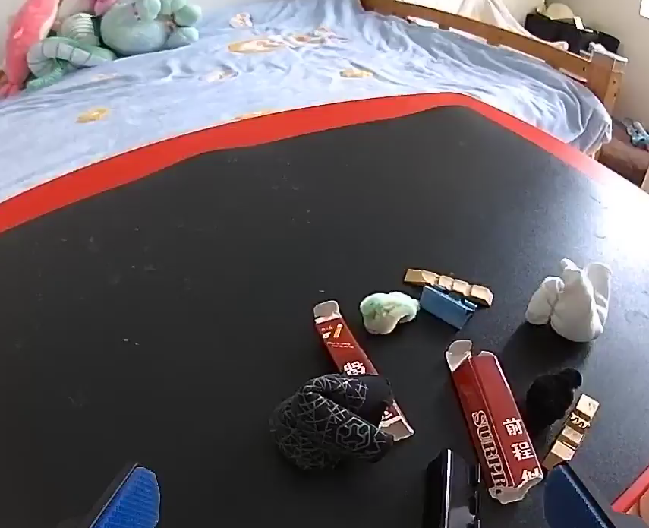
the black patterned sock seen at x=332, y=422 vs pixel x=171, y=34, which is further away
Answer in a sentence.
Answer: Pixel x=171, y=34 is the farther one.
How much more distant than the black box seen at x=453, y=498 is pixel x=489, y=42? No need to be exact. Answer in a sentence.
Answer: Pixel x=489, y=42 is farther by 0.94 m.
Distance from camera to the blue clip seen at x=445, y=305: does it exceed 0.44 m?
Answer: No
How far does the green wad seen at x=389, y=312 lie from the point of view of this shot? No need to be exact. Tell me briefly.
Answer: 0.26 m from the camera.
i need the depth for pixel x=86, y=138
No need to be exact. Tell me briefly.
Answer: Roughly 0.70 m.
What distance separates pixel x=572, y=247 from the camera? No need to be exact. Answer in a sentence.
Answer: The camera is 0.35 m from pixel x=572, y=247.
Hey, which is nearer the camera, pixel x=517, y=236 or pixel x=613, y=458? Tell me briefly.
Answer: Looks like pixel x=613, y=458.
